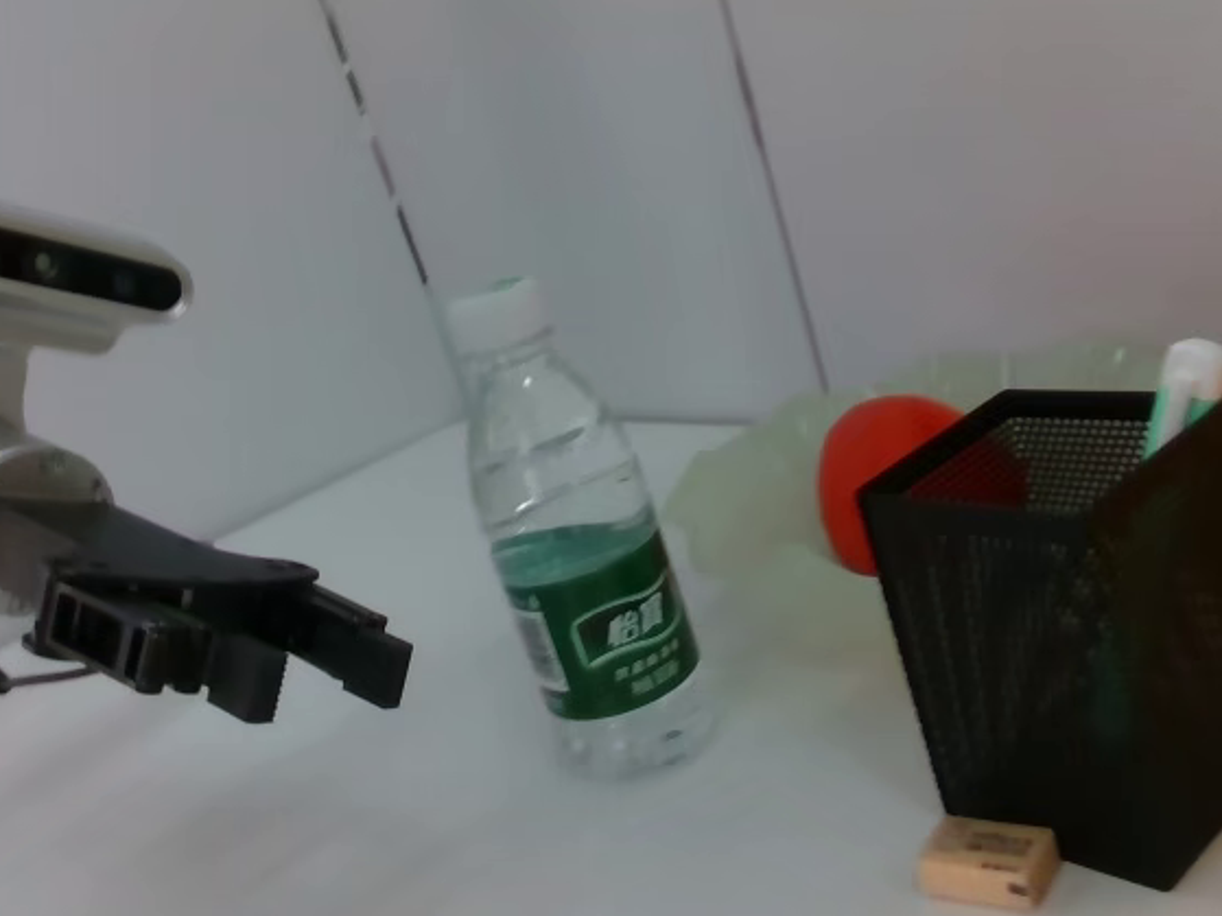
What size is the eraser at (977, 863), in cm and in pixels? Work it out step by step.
True size ≈ 3.6 cm
Edges: (920, 856), (1057, 873)
Size in pixels = √((1057 - 920)² + (873 - 856)²) = 138 px
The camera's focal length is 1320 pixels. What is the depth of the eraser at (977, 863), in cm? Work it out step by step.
Distance = focal length · true size / size in pixels = 1320 · 3.6 / 138 = 34.4 cm
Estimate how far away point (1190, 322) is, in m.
0.574
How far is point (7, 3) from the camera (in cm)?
83.9
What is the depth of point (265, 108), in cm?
94.5
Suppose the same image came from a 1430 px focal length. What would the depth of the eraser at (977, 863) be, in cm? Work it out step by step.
Distance = focal length · true size / size in pixels = 1430 · 3.6 / 138 = 37.3 cm
